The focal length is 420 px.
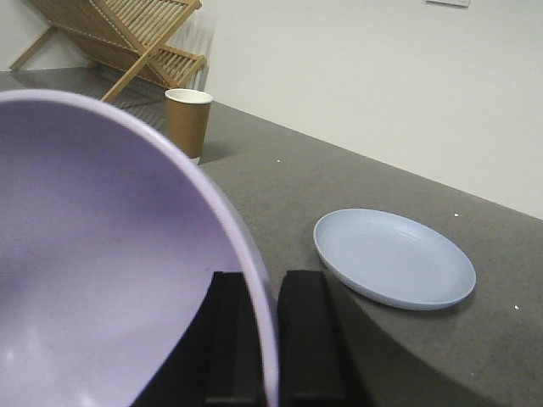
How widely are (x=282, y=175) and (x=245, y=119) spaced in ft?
1.148

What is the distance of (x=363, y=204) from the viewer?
773mm

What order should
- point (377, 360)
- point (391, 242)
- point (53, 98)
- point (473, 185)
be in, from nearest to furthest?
1. point (377, 360)
2. point (53, 98)
3. point (391, 242)
4. point (473, 185)

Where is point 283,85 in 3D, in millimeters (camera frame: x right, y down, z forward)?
(33, -279, 1119)

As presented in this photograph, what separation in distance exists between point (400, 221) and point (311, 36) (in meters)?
0.570

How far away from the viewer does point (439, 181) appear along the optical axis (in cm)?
94.3

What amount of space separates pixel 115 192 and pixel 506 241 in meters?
0.747

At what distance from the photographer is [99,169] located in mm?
134

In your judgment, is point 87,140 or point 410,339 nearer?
point 87,140

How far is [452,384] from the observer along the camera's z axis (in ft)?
0.223

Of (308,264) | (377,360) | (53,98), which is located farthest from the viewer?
(308,264)

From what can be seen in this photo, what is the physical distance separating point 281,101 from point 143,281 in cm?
102.5

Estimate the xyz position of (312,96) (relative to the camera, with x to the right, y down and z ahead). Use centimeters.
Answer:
(10.6, -24.1, 107.8)

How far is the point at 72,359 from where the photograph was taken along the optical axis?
15.1cm

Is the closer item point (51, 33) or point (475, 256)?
point (475, 256)

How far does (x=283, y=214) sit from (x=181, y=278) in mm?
549

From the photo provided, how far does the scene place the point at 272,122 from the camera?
116.3 centimetres

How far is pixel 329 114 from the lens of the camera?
1.062m

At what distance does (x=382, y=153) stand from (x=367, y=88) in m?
0.155

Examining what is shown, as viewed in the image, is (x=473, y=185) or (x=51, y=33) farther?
(x=51, y=33)

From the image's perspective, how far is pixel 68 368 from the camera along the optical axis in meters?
0.150

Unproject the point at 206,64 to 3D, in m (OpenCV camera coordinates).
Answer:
(-0.192, -0.376, 1.258)

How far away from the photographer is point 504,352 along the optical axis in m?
0.485
